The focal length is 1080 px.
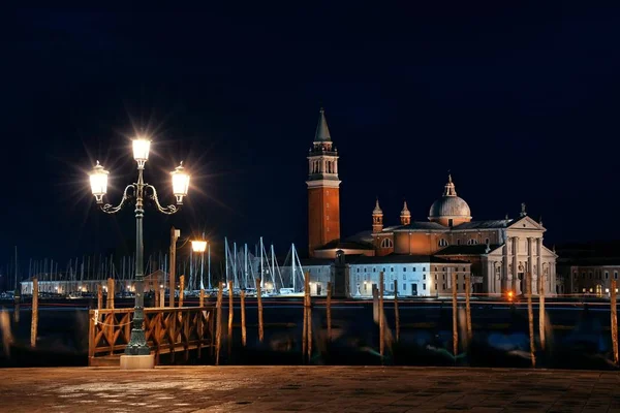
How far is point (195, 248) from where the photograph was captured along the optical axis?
113ft

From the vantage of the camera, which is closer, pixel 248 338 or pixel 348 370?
pixel 348 370

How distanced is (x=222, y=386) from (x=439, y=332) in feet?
147

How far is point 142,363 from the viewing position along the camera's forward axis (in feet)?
59.1

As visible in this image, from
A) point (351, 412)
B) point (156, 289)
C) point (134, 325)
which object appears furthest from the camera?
point (156, 289)

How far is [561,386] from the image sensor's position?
13.4m

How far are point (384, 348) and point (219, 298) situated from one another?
12.2 m

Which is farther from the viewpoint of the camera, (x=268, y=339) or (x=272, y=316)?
(x=272, y=316)

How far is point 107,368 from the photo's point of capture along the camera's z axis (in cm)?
1828

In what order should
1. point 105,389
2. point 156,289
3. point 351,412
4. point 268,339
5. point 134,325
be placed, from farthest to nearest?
point 268,339 → point 156,289 → point 134,325 → point 105,389 → point 351,412

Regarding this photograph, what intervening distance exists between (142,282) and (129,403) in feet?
24.9

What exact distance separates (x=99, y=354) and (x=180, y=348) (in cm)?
252

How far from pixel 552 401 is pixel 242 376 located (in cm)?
497

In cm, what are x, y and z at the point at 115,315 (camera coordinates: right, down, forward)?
(-438, 245, 2423)

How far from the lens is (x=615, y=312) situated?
1458 inches

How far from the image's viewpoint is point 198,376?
1534 centimetres

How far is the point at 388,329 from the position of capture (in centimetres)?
6056

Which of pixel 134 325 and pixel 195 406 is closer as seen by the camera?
pixel 195 406

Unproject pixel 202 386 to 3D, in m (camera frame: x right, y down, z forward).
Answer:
(-1.37, 2.30, 13.73)

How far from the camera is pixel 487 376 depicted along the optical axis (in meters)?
15.0

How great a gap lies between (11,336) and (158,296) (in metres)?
14.4

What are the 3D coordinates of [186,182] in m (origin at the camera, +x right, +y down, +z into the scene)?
(-2.35, -0.46, 20.50)

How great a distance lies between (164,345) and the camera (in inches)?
993
